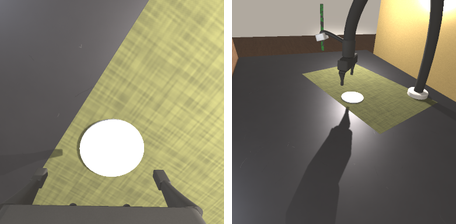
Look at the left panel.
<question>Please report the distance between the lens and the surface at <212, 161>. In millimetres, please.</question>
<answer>It's roughly 269 millimetres from the lens.</answer>
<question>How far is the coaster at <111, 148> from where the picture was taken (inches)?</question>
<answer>Around 9.7 inches.</answer>
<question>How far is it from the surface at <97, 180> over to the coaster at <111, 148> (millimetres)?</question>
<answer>About 67 millimetres, straight-line.</answer>
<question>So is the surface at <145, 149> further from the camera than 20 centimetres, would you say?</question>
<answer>yes</answer>
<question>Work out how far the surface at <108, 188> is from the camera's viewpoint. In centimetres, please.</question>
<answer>27.4 centimetres or so.</answer>
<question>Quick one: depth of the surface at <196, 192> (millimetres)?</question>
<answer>Close to 287 millimetres.</answer>
